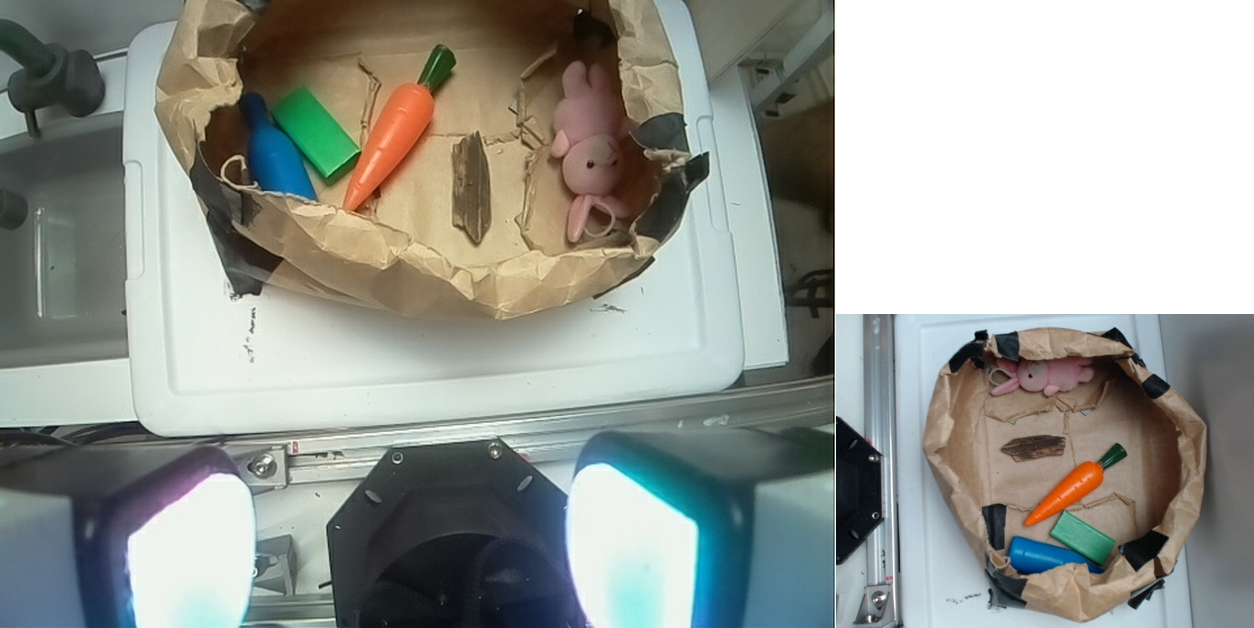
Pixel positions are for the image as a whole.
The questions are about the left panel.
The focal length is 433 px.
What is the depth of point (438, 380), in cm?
28.6
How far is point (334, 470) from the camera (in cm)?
28.2
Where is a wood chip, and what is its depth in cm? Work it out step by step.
Pixel: (471, 187)
Endpoints: (471, 134), (471, 241)
Size in pixels = 241 - 134 = 107 px
Physical size ≈ 7.4 cm
Depth = focal length · physical size / size in pixels = 433 · 7.4 / 107 = 29.9 cm
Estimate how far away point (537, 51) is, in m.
0.30
